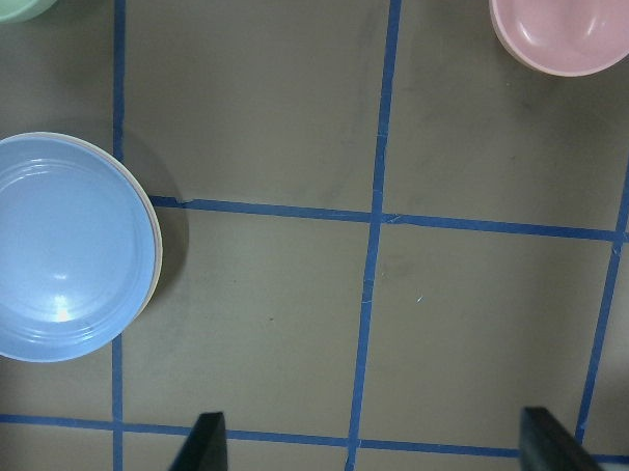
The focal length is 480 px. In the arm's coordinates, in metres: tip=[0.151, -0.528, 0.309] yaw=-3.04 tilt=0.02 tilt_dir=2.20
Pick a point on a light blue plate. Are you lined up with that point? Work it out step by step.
Light blue plate: pixel (81, 241)
Where the gripper would land: (344, 266)
Error right in the image ≈ -0.246 m
Error up in the image ≈ 0.032 m
Image right, in the arm's axes = (cos(yaw), sin(yaw)) = (cos(-3.04), sin(-3.04)) = (-0.995, -0.101)
Image up, in the arm's axes = (-sin(yaw), cos(yaw)) = (0.101, -0.995)
Move = error right * image right + error up * image up = -0.246 * (-0.995, -0.101) + 0.032 * (0.101, -0.995) = (0.248, -0.007) m
Target = tip + move = (0.151, -0.528) + (0.248, -0.007) = (0.399, -0.535) m
Length of the move = sqrt(0.248^2 + (-0.007)^2) = 0.248 m
Lined up (within 0.02 m)? 0.248 >= 0.02, so no
